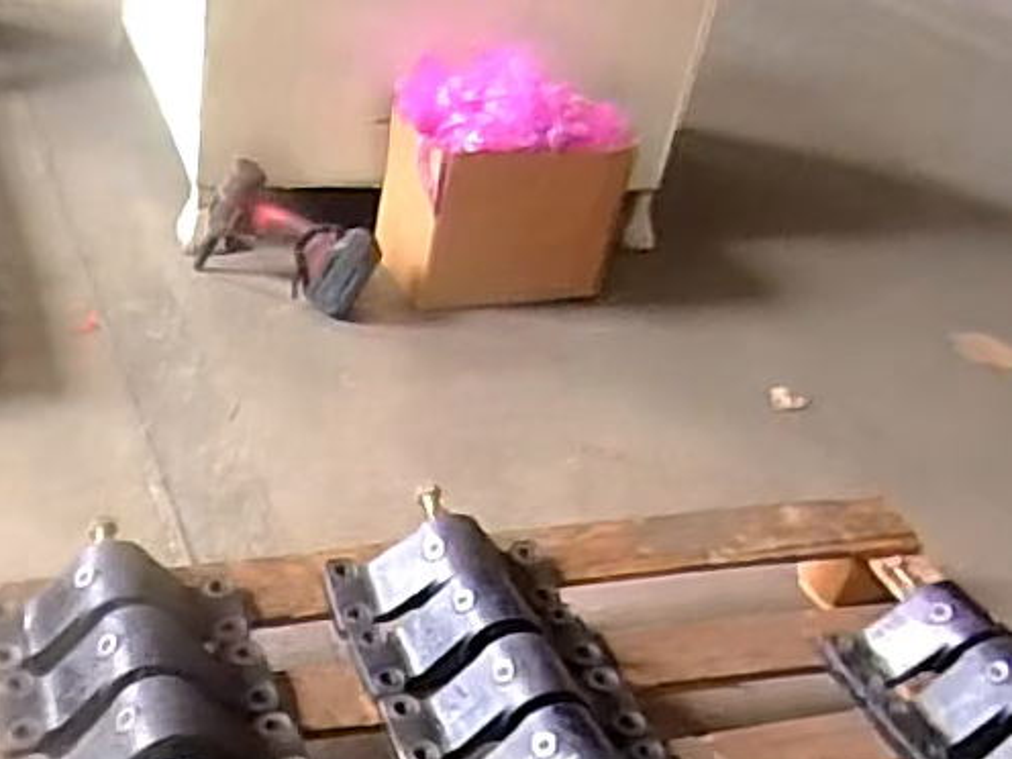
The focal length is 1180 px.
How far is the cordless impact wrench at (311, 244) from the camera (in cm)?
179.3
